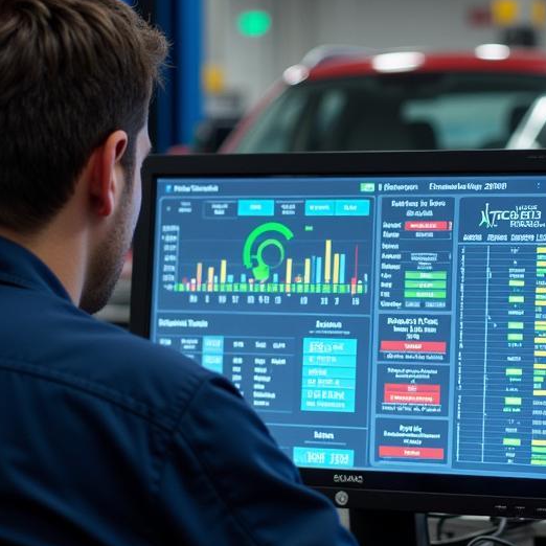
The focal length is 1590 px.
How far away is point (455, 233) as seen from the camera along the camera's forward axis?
1999 mm

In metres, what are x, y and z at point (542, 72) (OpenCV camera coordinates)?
(1.11, -0.83, 6.62)

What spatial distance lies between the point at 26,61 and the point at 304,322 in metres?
0.76

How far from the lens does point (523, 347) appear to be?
1944mm

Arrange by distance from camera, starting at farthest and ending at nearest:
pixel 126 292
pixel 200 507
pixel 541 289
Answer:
1. pixel 126 292
2. pixel 541 289
3. pixel 200 507

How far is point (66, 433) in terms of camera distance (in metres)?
1.26

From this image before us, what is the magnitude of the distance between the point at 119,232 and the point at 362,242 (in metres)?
0.55

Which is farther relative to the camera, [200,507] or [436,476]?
[436,476]

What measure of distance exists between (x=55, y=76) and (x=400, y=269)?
2.42 ft

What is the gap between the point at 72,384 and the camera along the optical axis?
1271 mm

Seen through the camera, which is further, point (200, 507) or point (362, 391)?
point (362, 391)

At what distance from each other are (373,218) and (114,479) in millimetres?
857

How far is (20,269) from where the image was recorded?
140 cm

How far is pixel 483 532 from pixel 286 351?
1.68ft

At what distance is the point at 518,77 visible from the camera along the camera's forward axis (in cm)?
661

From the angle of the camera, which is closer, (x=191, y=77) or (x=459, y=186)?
(x=459, y=186)

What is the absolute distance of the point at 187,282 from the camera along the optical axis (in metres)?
2.15

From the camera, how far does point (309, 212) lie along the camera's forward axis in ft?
6.83

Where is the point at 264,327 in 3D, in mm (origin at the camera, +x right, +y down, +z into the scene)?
(-12, 72, 2083)

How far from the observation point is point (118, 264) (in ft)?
5.26

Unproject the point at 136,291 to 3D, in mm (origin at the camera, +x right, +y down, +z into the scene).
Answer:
(-187, 25, 2176)

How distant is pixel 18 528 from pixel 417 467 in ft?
2.70

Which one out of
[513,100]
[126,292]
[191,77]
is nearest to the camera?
[126,292]
